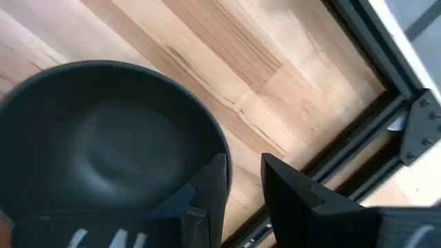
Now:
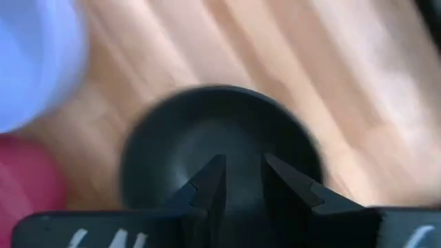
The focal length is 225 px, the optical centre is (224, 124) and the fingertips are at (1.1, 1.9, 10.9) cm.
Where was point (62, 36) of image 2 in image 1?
out of view
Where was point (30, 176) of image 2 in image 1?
out of view
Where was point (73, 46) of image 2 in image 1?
out of view
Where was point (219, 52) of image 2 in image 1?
[88, 26]
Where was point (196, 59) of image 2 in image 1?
[60, 36]
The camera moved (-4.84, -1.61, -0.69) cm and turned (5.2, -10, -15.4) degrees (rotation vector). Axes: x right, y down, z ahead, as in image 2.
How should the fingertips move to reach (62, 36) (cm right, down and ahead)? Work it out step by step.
Match in image 1: out of view, so can't triangulate
Estimated depth ~ 14.9 cm
Right of the camera ~ -10.9 cm
Down from the camera ~ -6.0 cm
Offset = (right, down, depth) - fingertips = (-10.9, -6.0, 14.9) - (1.1, 1.9, 10.9) = (-12.0, -7.9, 4.0) cm
Between the fingers? no
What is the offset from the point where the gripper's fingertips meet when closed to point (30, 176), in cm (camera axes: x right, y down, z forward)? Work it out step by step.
Match in image 1: out of view, so can't triangulate
Estimated depth ~ 20.9 cm
Right of the camera ~ -18.3 cm
Down from the camera ~ 4.9 cm
Offset = (right, down, depth) - fingertips = (-18.3, 4.9, 20.9) - (1.1, 1.9, 10.9) = (-19.4, 3.0, 10.0) cm
Between the fingers? no
